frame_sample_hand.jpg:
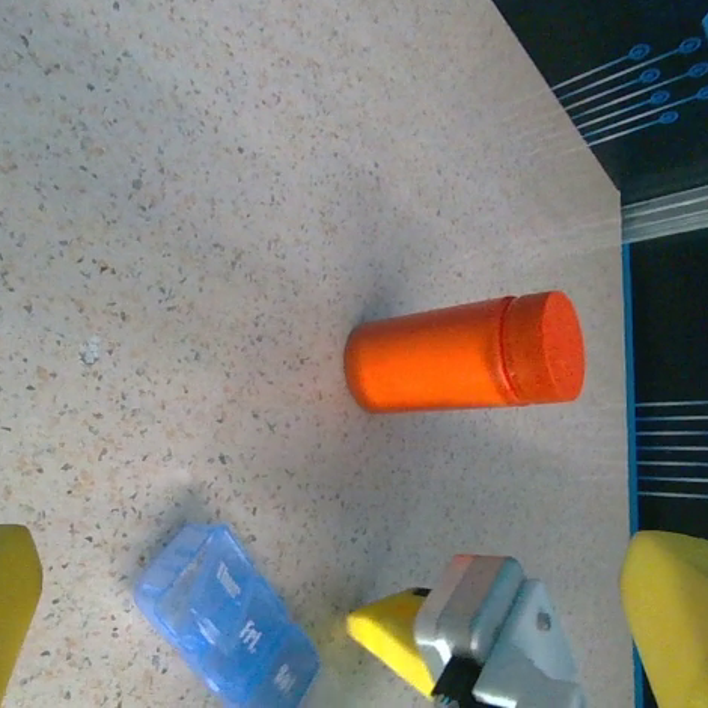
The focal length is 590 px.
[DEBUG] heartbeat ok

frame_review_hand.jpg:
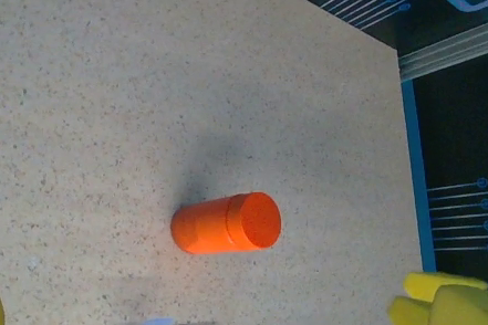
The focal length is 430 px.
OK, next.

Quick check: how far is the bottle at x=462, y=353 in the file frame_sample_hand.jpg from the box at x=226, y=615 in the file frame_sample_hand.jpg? Somewhere around 148 mm.
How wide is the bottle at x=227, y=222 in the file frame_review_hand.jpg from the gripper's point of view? Best guess: 48 mm.
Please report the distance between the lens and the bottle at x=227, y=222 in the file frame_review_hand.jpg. Approximately 379 mm.
